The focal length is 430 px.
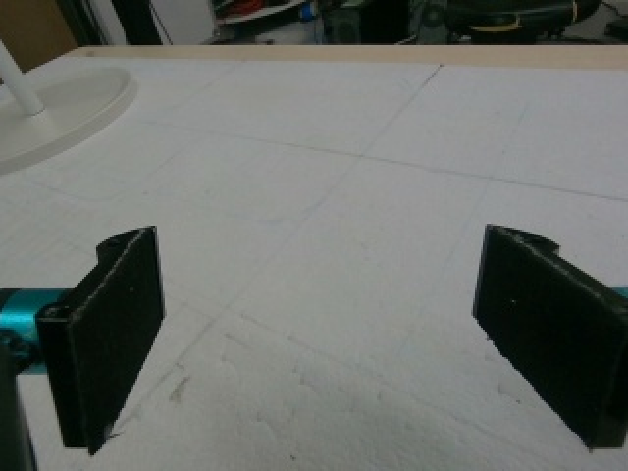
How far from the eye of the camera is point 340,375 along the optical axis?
0.494 feet

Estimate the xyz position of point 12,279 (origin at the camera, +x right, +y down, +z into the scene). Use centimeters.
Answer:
(-17.2, 2.5, 22.7)

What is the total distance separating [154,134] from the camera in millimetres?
339

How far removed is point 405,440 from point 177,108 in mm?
331

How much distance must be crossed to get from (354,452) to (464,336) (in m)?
0.056

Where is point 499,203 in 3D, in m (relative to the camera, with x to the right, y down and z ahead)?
(0.084, -0.015, 0.203)

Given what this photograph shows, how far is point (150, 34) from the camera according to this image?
1230mm

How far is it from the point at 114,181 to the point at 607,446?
0.974 ft

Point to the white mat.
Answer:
(407,148)

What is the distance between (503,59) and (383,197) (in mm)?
172

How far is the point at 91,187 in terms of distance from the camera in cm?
29.1

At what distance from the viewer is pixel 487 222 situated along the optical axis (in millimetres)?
196

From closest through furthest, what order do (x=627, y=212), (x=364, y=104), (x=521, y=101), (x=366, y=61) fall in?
(x=627, y=212) → (x=521, y=101) → (x=364, y=104) → (x=366, y=61)

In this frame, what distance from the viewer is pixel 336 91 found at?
1.082ft

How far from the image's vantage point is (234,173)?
268mm

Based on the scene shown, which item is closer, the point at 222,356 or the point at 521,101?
the point at 222,356

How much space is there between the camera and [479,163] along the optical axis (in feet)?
0.747

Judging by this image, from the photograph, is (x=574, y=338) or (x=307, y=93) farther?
(x=307, y=93)
